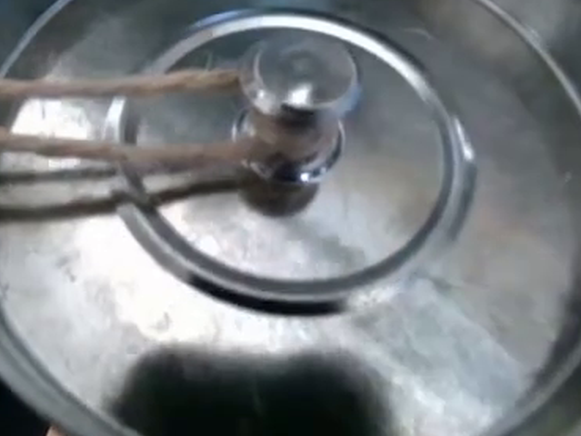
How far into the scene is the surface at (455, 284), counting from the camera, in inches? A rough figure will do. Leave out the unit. 3
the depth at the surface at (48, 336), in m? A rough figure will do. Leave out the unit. 0.07
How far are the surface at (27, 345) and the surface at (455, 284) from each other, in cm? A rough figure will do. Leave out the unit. 7
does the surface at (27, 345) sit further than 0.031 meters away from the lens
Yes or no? Yes
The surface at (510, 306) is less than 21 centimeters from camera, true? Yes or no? Yes
